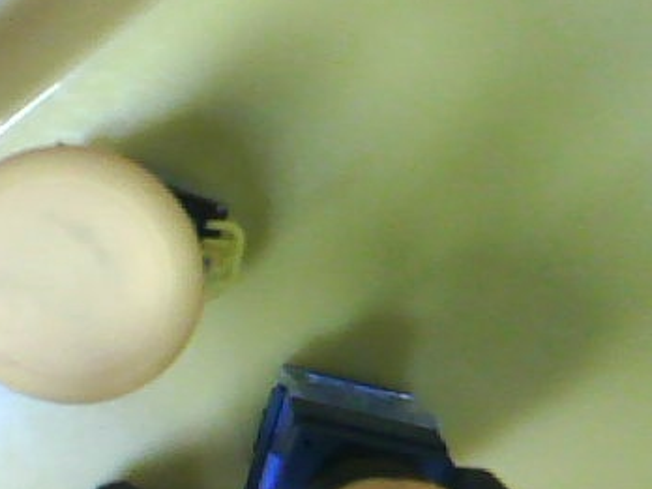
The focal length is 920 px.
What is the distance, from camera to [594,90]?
20.9cm

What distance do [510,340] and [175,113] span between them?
0.301 ft

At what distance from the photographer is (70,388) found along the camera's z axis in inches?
5.23

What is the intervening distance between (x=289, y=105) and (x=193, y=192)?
2.8cm

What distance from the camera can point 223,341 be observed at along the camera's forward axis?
0.687ft

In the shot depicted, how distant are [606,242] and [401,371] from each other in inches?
2.14

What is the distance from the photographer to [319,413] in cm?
17.5

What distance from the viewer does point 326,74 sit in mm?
205

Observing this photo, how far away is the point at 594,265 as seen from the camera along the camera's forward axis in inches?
8.38

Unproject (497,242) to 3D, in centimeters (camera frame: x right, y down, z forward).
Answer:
(3.9, 0.0, 21.1)

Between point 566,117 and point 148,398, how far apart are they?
11.3 centimetres

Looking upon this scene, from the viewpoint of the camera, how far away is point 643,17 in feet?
0.681

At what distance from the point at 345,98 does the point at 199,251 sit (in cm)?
7.9

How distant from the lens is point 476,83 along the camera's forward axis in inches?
8.14

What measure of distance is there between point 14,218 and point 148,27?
0.084 meters

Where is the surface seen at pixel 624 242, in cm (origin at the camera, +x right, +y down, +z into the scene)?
(6.7, 0.0, 21.3)

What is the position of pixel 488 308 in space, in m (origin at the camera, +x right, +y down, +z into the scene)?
(0.037, 0.015, 0.212)

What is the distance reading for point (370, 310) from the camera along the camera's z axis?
0.211m
